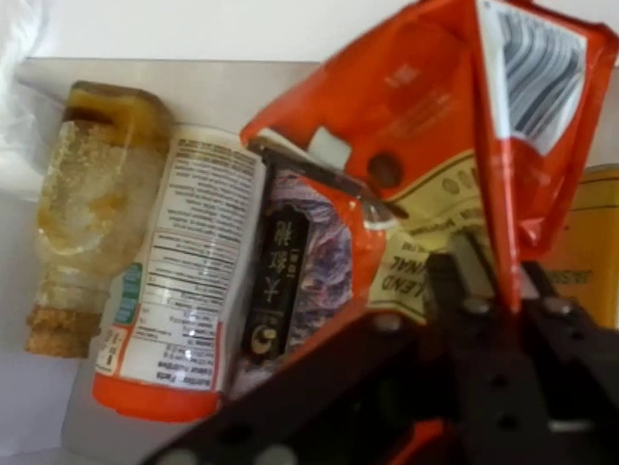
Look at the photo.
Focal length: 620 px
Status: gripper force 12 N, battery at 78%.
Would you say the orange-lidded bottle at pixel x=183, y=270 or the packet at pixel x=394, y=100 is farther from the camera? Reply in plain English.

I think the orange-lidded bottle.

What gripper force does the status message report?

12 N

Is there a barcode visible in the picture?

Yes, a barcode is visible on a white label.

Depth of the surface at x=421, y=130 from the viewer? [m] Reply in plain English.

Around 0.149 metres.

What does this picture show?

A black gripper is at a shiny red-orange packet above a container holding a corked glass bottle, a white container with an orange end, a dark packet with Chinese characters and a yellow item.

